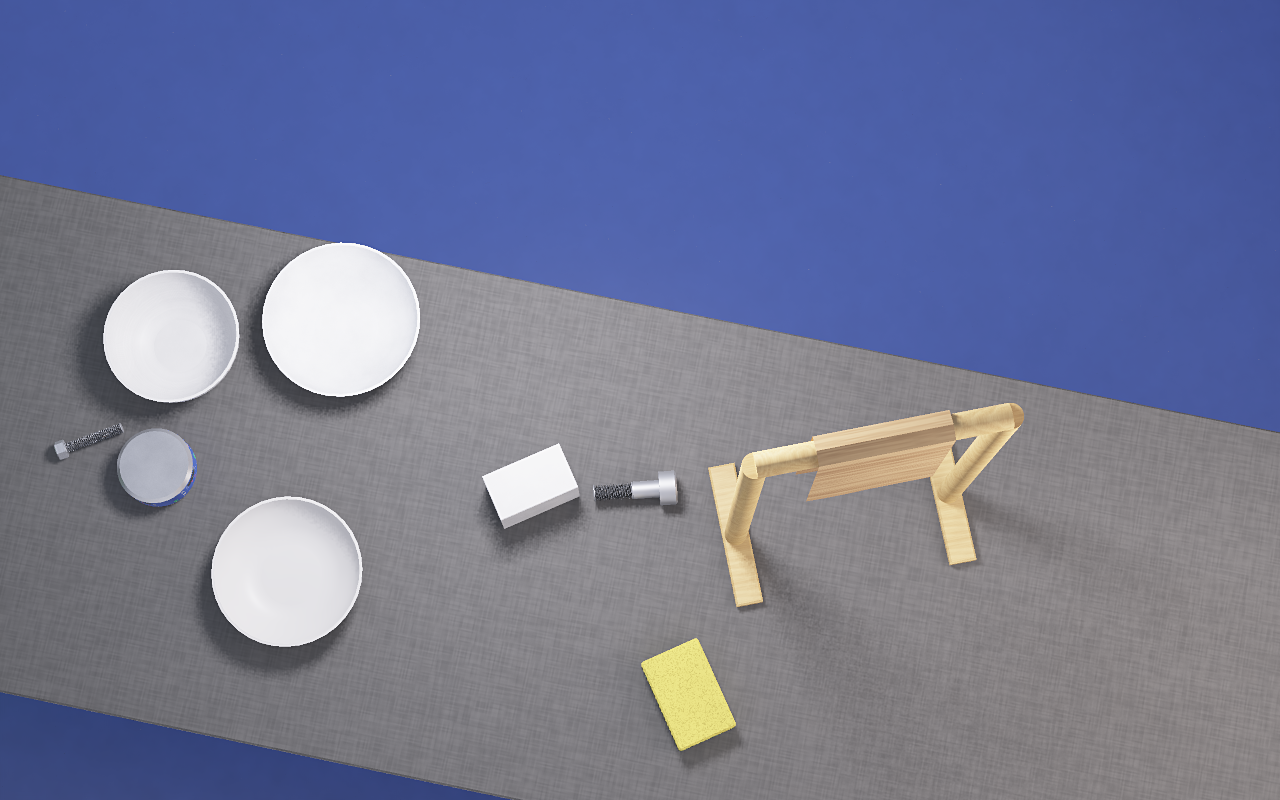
[request] depth from camera for the sponge located at (688,694)
[reply] Looks like 2.59 metres.
[request] what depth is the spot at pixel (1081,717) at
[reply] Looks like 2.62 metres.
[request] Is the bowl located at (171,336) more distant from the camera than 1.7 metres? True or false?
[reply] true
[request] Estimate how far the bolt located at (85,440) lies from the bowl located at (171,336) in the physical scene.
[reply] Straight line: 0.15 metres.
[request] Need to know how much deeper the spot at pixel (245,749) is than the box located at (531,486).
[reply] Something like 0.70 metres.
[request] How much distance separates the camera from the bolt located at (85,440)?
[reply] 2.66 metres from the camera.
